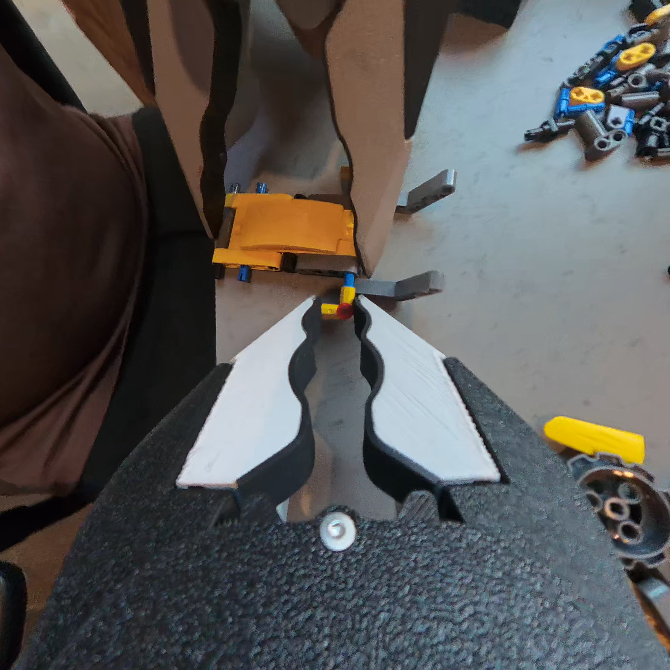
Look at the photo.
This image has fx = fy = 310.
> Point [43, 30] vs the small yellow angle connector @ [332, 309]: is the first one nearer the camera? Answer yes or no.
No.
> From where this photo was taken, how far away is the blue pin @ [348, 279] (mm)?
About 149 mm.
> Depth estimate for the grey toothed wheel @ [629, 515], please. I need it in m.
About 0.122 m.
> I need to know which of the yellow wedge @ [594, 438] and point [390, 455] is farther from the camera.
The yellow wedge @ [594, 438].
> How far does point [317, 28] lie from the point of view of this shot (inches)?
About 4.9 in.
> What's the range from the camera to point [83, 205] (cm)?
About 23.8 cm.
